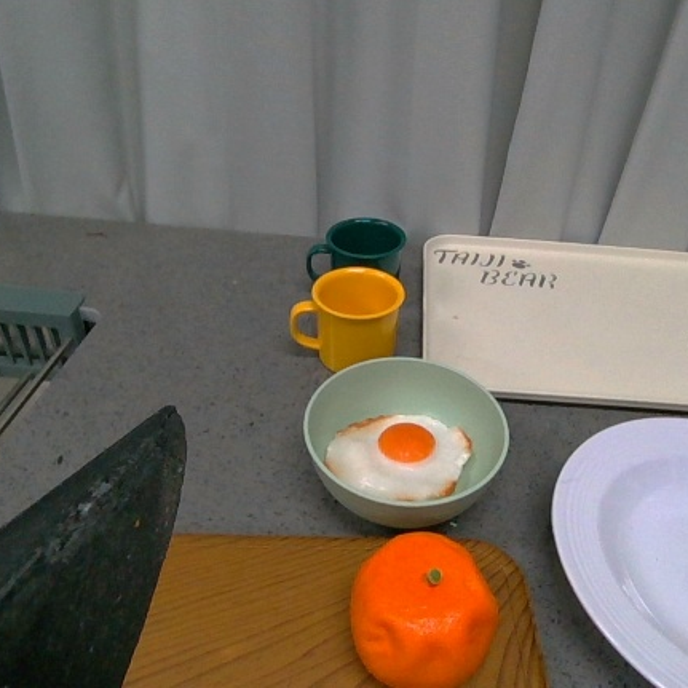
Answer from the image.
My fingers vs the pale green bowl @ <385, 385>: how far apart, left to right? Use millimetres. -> 11 to the left
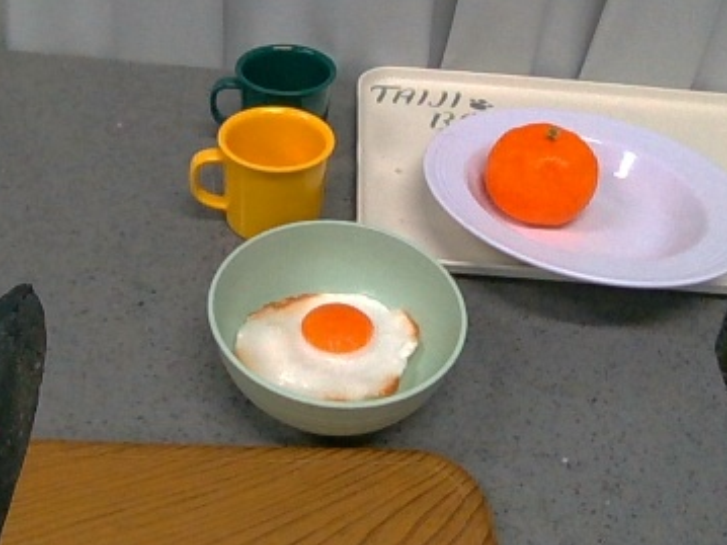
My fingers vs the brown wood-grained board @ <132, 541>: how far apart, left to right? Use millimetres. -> 83 to the left
